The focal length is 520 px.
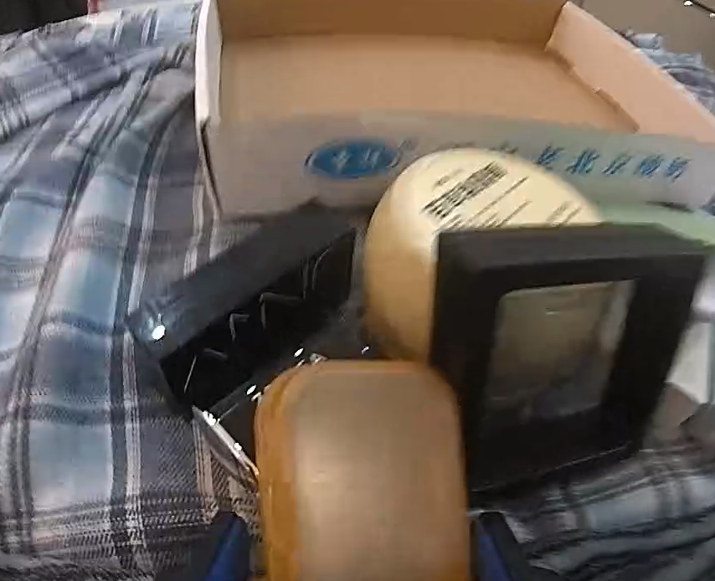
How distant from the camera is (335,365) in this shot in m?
0.103

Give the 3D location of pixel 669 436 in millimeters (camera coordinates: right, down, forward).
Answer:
(108, 46, 149)

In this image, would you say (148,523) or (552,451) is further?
(552,451)

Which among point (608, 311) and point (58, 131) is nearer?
point (608, 311)

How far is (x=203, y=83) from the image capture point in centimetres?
16.7

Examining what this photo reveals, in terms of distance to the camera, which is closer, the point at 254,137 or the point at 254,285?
the point at 254,285

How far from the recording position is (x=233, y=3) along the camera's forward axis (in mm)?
269

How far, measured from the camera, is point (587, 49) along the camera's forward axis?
295mm

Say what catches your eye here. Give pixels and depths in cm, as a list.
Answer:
- orange plastic case (363,505): 9.0 cm
- round cream tin (400,265): 12.7 cm
- black frame box (560,346): 12.3 cm
- empty cardboard box (409,78): 27.0 cm
- black case (259,321): 13.5 cm

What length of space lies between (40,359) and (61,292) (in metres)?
0.025

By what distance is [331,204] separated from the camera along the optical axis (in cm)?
17.9

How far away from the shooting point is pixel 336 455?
0.093 meters

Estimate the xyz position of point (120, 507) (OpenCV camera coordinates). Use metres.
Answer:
(-0.061, 0.053, 0.113)

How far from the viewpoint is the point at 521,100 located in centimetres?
26.9

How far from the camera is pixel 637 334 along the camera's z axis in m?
0.122

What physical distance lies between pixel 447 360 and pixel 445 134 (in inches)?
3.55

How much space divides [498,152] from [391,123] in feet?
0.139

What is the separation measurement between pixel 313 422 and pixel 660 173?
0.644 ft
